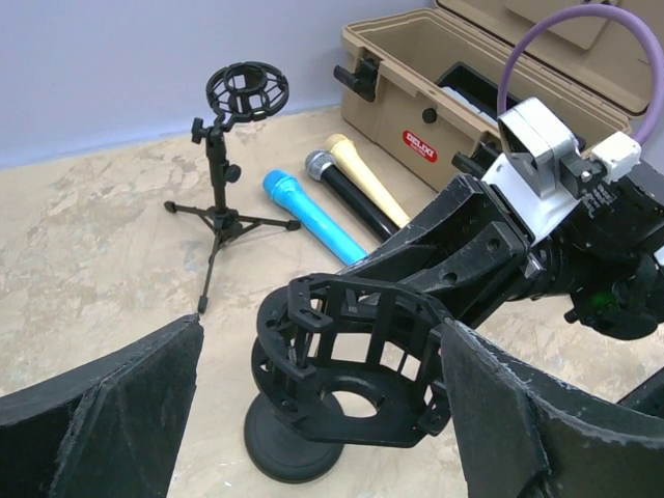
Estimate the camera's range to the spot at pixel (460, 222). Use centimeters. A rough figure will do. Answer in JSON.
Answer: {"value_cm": 28}
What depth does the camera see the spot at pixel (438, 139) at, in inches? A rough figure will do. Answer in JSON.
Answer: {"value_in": 27}
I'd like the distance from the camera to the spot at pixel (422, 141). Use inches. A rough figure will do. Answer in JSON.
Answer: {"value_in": 29}
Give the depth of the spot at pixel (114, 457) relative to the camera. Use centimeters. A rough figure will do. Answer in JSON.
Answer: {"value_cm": 9}
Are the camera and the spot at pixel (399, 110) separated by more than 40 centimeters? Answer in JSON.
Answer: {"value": true}
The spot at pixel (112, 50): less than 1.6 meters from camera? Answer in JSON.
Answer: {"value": true}
